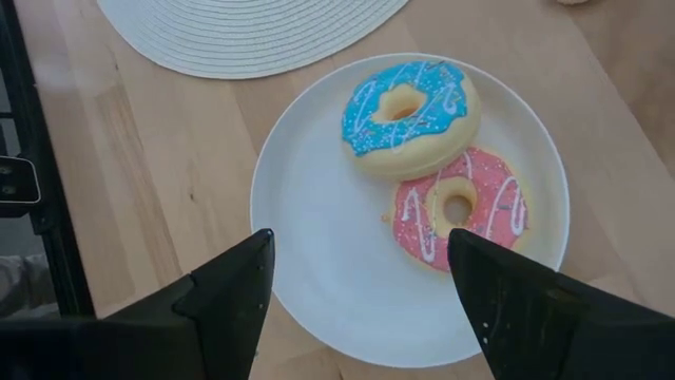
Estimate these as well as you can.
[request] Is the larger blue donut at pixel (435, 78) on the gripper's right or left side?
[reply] That's right.
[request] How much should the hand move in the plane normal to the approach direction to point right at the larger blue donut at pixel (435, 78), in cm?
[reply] It's 4.5 cm to the right and 4.7 cm up.
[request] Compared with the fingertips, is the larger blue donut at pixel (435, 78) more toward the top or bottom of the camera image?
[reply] The larger blue donut at pixel (435, 78) is closer to the top edge than the fingertips.
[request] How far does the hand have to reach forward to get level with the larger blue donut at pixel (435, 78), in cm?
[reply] About 10.8 cm along the axis.
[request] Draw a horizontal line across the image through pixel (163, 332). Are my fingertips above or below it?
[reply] The fingertips appear above pixel (163, 332) in the image.
